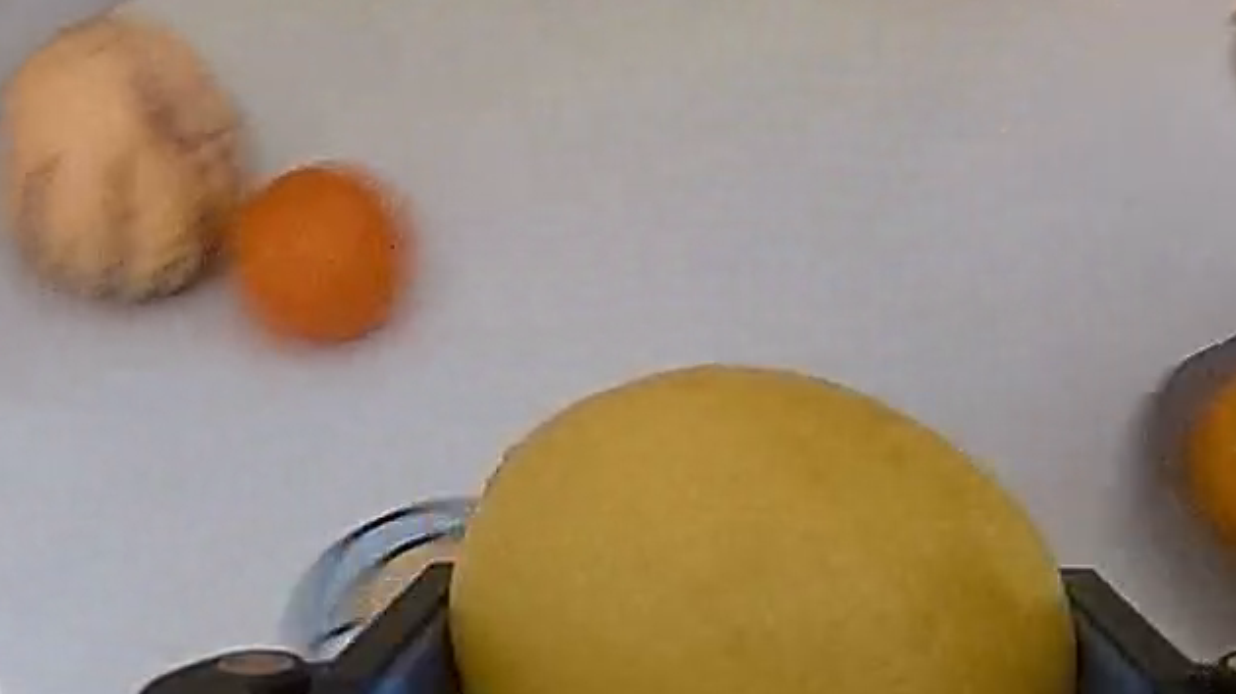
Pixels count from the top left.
Told to pick the object farther right in the photo, which should the robot choose: the lemon near (764, 651) or the small orange near (316, 236)? The lemon.
Keeping the small orange near (316, 236) visible while masking the lemon near (764, 651), from which side of the image should a card slide in: right or left? Right.
Tearing strips off a print of this image starting at its bottom, which of the small orange near (316, 236) or the lemon near (764, 651) is torn away first? The lemon.
